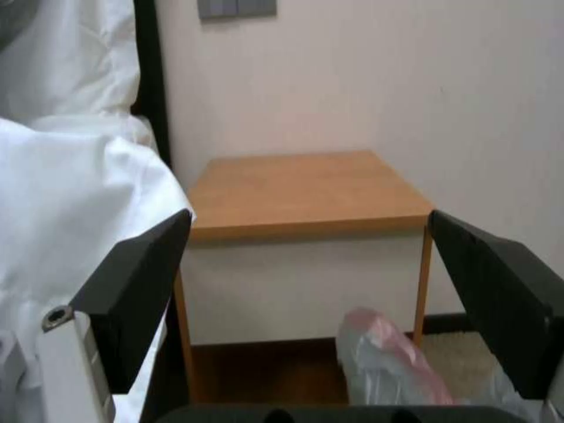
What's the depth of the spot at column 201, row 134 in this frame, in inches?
27 inches
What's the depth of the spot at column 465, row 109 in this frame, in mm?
690 millimeters
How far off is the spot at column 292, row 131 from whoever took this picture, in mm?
692 millimeters
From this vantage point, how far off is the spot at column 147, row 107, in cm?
63 centimeters
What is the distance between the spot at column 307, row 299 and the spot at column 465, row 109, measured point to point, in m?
0.56 meters
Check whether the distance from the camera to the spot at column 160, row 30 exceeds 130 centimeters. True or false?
false
